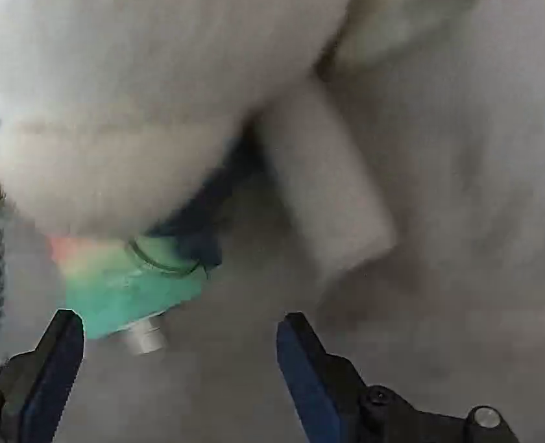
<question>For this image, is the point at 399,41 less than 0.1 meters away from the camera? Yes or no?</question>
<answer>no</answer>
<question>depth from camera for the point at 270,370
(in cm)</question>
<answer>14.6 centimeters</answer>
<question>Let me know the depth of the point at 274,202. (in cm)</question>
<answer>15.2 centimeters</answer>
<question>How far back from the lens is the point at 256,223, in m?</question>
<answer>0.153 meters</answer>
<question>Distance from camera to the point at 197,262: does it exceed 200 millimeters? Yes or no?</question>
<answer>no</answer>
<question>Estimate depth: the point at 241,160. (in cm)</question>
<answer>15.2 centimeters</answer>
